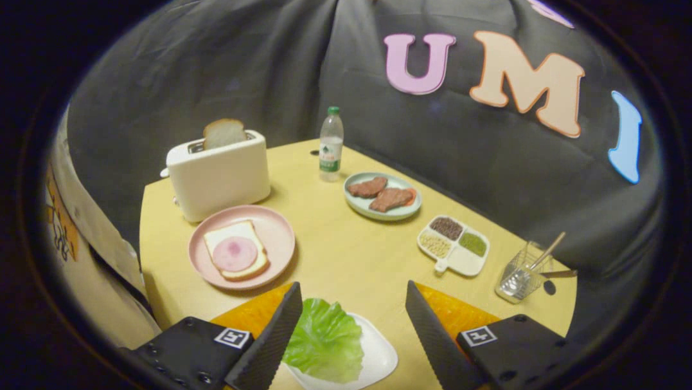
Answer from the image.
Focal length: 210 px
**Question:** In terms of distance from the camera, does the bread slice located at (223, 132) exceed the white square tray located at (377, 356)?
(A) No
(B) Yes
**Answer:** (B) Yes

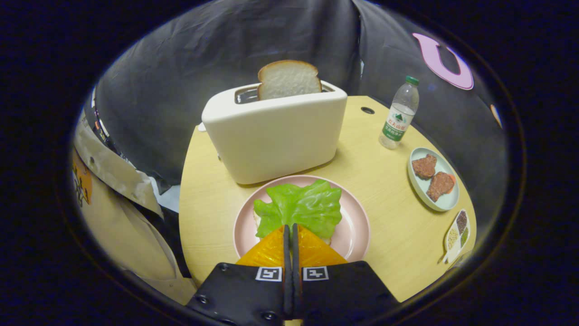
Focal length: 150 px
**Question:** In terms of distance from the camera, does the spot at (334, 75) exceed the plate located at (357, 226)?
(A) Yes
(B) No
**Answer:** (A) Yes

